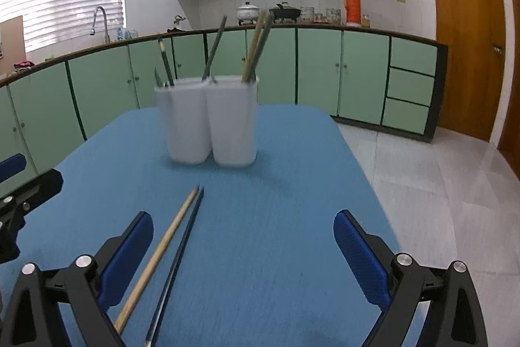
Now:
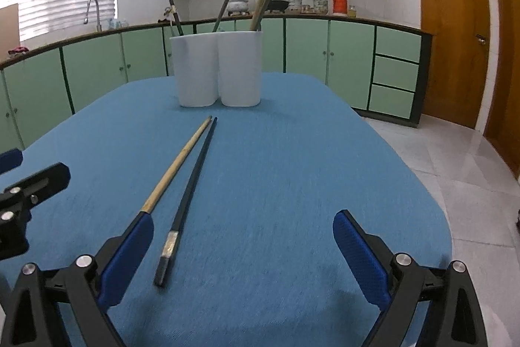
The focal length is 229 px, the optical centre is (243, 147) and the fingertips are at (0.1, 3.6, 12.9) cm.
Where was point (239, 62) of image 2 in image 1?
[231, 120]
